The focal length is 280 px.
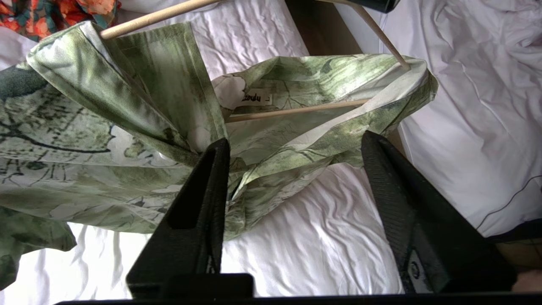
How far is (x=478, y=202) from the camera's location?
1074 mm

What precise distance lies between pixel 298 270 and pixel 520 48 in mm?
1441

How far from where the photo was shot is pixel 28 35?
0.69 metres

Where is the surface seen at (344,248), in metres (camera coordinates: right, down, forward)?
(0.195, 0.241, 0.705)

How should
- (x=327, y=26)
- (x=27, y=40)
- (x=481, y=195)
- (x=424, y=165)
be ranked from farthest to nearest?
(x=327, y=26) > (x=424, y=165) > (x=481, y=195) > (x=27, y=40)

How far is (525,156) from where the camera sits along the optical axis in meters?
1.04

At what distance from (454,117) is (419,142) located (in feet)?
0.56

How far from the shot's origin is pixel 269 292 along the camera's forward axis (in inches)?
24.08

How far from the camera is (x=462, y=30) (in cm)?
125.1

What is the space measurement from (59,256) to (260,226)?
41.9cm

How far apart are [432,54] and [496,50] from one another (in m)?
0.38

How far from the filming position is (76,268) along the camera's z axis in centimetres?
53.6

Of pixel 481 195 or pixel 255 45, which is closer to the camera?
pixel 255 45

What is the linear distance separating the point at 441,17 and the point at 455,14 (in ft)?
0.38

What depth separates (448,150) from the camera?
44.32 inches

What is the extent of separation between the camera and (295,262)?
2.164ft

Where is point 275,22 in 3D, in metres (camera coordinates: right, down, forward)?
(0.021, -0.498, 1.005)

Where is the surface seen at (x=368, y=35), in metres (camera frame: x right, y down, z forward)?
(0.525, -0.643, 1.438)

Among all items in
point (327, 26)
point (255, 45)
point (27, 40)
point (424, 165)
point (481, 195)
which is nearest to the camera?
point (27, 40)

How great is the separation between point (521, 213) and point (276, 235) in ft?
3.35

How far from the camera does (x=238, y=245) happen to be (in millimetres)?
640

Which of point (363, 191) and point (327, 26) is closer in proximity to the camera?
point (363, 191)

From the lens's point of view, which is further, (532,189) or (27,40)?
(532,189)
